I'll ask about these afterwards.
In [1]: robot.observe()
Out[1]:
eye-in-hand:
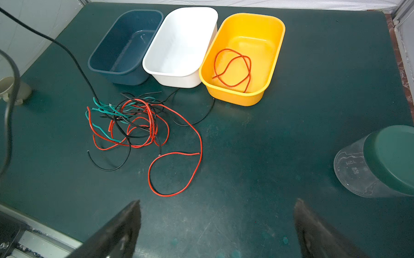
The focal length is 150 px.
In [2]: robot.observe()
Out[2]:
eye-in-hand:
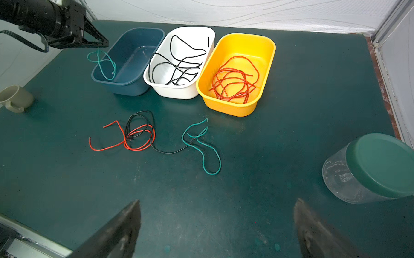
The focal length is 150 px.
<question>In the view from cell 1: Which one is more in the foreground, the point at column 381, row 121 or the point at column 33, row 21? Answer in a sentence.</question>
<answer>Comparing how far the point at column 381, row 121 and the point at column 33, row 21 are from the camera, the nearer is the point at column 381, row 121.</answer>
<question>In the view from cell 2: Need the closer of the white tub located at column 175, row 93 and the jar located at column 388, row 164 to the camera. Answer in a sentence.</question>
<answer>Of the jar located at column 388, row 164 and the white tub located at column 175, row 93, the one nearer the lens is the jar.</answer>
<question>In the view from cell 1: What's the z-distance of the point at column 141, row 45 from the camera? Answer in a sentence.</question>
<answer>The distance between the camera and the point at column 141, row 45 comes out to 20.8 inches.</answer>
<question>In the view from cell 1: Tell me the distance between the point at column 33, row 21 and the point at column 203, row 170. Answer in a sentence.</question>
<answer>In the real scene, the point at column 33, row 21 and the point at column 203, row 170 are separated by 32.8 inches, point to point.</answer>
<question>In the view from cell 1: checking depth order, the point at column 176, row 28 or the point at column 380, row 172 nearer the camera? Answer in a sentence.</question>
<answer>Of the point at column 380, row 172 and the point at column 176, row 28, the one nearer the lens is the point at column 380, row 172.</answer>
